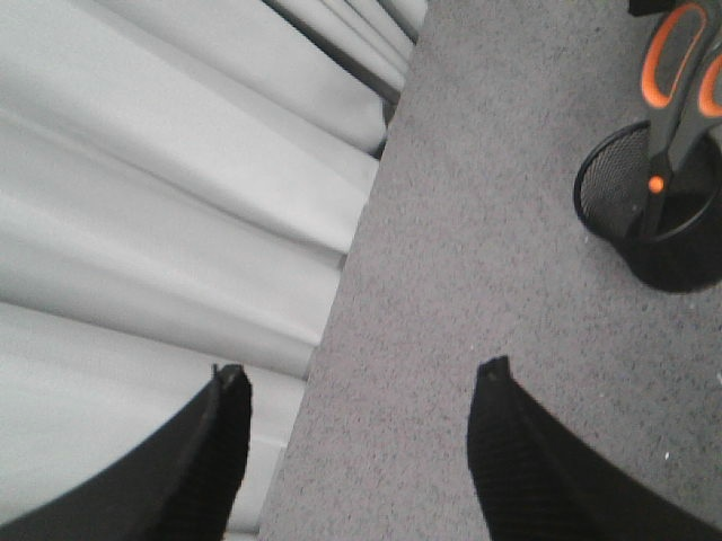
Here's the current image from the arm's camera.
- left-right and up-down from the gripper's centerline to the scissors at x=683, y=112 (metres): 0.195 right; 0.031 up
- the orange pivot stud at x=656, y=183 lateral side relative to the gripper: right
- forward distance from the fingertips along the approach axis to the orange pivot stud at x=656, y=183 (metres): 0.266
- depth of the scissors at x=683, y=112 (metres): 0.335
